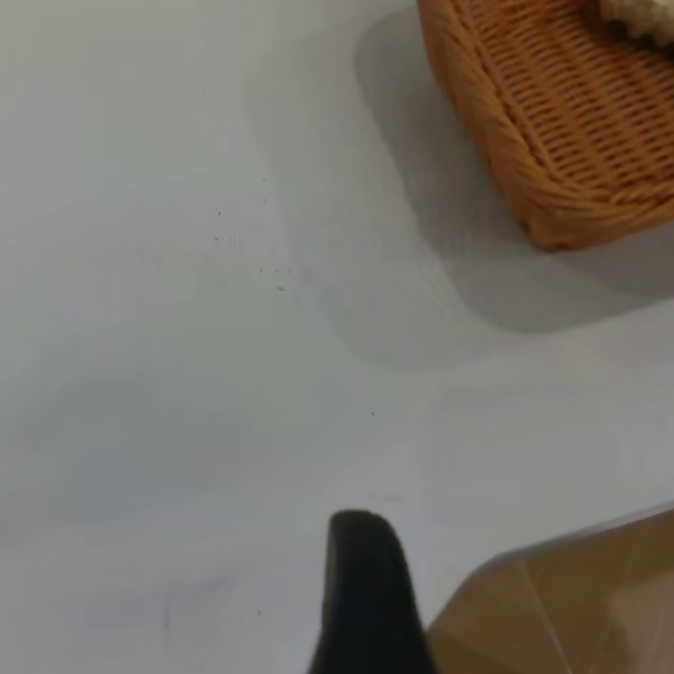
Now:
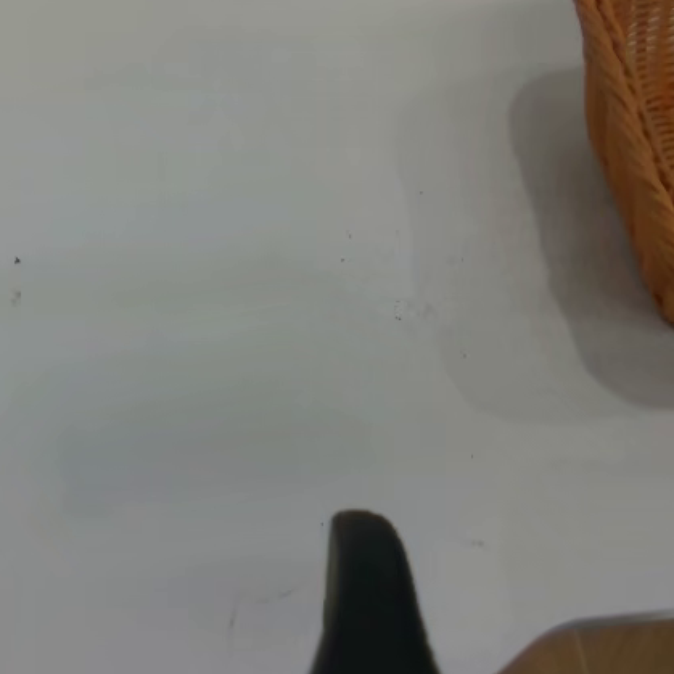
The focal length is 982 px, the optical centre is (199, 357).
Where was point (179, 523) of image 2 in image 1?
[96, 535]
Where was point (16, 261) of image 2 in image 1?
out of view
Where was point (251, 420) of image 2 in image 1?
[152, 417]
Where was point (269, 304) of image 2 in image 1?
[150, 295]
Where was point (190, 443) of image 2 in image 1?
[94, 451]
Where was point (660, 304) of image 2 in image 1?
[527, 231]
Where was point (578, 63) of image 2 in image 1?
[411, 3]
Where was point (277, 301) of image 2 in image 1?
[157, 291]
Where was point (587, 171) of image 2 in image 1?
[438, 109]
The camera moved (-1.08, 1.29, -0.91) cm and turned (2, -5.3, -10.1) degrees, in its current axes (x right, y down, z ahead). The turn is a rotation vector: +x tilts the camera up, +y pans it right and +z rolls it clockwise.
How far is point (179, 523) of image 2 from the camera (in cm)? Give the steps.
In image 1: (96, 535)
Lens distortion: small
With the camera's turn undone = (96, 535) rotated by (-2, 5.3, 10.1) degrees = (154, 556)
Parallax in y = 556 - 523 = 33 px
Pixels from centre = 556 - 357 = 199 px
Depth = (focal length × move down - pixels from centre × move ahead) / parallax = (982 × 1.29 - 199 × (-0.91)) / 33 = (1266.78 - (-181.09)) / 33 = 1447.87 / 33 = 43.9 cm
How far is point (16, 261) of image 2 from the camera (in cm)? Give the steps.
In image 1: out of view, so can't triangulate
Depth by eye ≈ 50.1 cm
